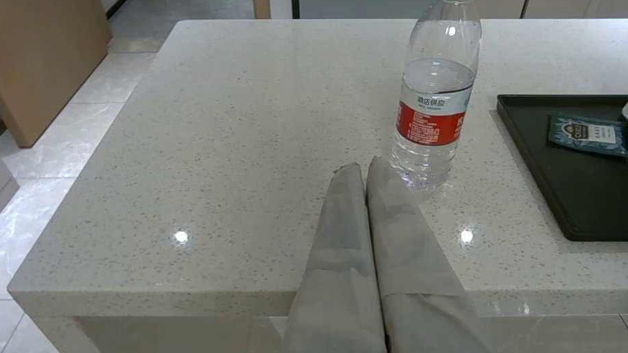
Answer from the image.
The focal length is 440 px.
camera to pixel (300, 37) distance pls
A: 20.5 cm
B: 39.0 cm
C: 141.1 cm
D: 74.2 cm
D
camera to pixel (594, 223) distance pls
A: 41.5 cm
B: 25.1 cm
A
camera to pixel (327, 93) distance pls
A: 37.0 cm
B: 13.6 cm
C: 22.4 cm
D: 60.9 cm
D
camera to pixel (9, 330) distance pls
A: 74.2 cm
B: 124.1 cm
C: 26.5 cm
D: 44.3 cm
B
camera to pixel (386, 76) distance pls
A: 64.2 cm
B: 35.9 cm
C: 20.0 cm
D: 114.8 cm
A
